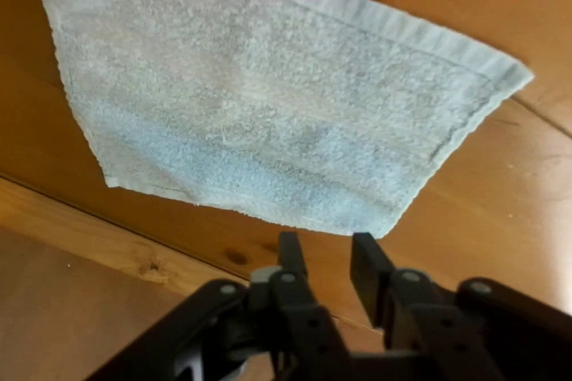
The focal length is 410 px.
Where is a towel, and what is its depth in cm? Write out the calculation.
Pixel: (284, 111)
Opposite edges: (76, 118), (483, 118)
Apparent size = 483 − 76 = 407 px
True size ≈ 25.3 cm
Depth = focal length × true size ÷ apparent size = 410 × 25.3 ÷ 407 = 25.5 cm
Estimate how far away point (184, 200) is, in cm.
34.6
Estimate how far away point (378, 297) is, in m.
0.140
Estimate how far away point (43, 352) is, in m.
0.344
